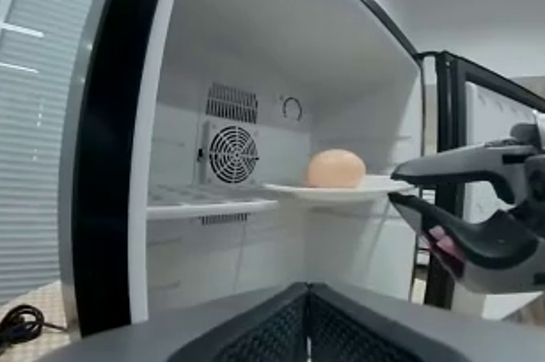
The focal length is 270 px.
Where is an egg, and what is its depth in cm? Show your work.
Location: (332, 167)
Opposite edges: (309, 168), (364, 168)
Span in pixels = 364 - 309 = 55 px
Physical span: about 5.1 cm
Depth = focal length * physical span / span in pixels = 270 * 5.1 / 55 = 25.0 cm
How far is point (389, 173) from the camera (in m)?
0.398
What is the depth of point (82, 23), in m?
0.625
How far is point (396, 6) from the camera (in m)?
2.579
